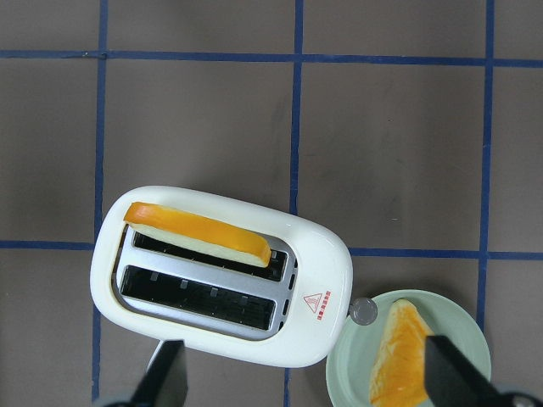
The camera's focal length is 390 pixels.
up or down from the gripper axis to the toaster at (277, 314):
down
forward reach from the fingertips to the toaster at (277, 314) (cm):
17.0
